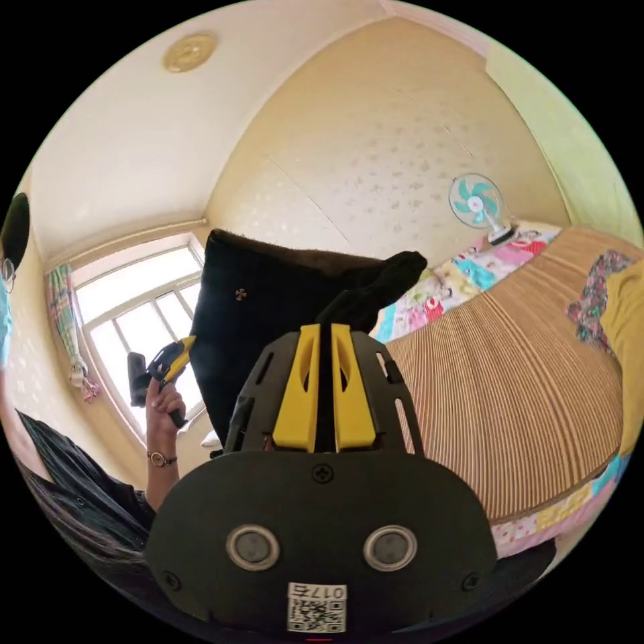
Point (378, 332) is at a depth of 1089 mm.
